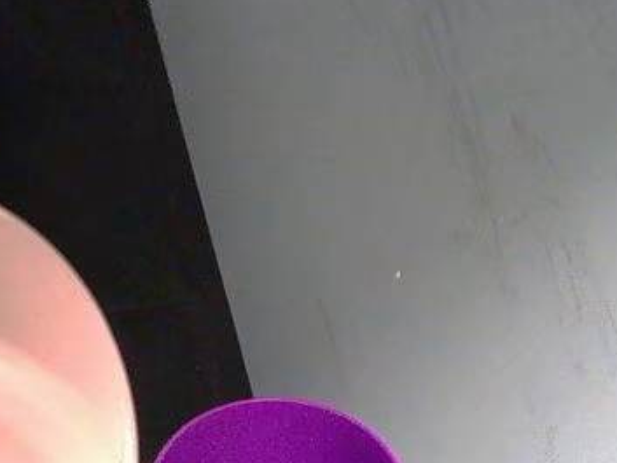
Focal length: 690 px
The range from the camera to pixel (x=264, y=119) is 31.0 in.
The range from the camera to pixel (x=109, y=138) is 15.8 in.
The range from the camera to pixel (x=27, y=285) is 8.4 in.
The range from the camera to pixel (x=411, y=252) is 28.3 in.
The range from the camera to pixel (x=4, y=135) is 12.7 in.
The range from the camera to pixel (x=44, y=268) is 8.4 in.
